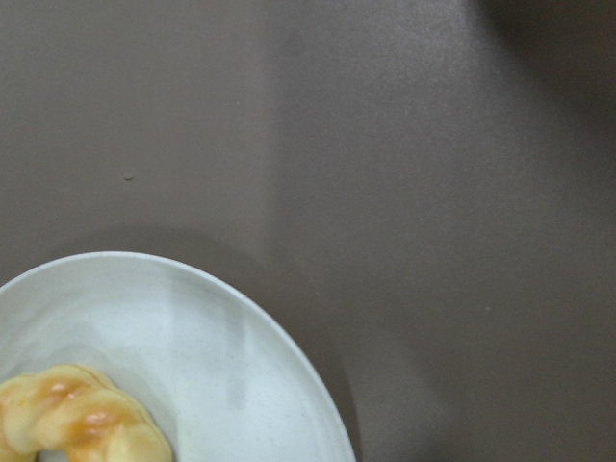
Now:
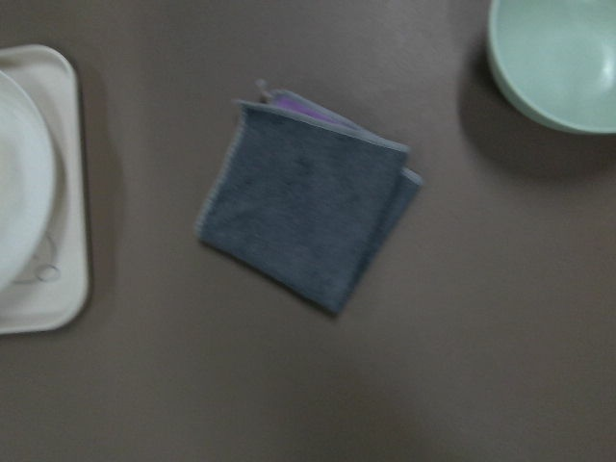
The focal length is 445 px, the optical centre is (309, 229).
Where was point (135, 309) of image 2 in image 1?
out of view
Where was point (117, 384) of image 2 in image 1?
out of view
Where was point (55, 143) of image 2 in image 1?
out of view
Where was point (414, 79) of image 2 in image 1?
out of view
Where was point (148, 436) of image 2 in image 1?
out of view
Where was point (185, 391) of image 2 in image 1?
out of view
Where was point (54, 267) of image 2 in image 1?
out of view
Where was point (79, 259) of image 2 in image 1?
out of view
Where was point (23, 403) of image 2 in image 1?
out of view
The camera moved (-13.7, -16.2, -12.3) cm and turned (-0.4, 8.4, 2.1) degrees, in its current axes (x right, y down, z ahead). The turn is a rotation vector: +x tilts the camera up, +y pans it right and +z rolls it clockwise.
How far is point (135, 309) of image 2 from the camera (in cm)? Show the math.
In image 1: out of view, so can't triangulate
Depth by eye ≈ 32.9 cm
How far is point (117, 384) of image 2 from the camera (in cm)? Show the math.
In image 1: out of view, so can't triangulate
Depth by eye ≈ 32.8 cm
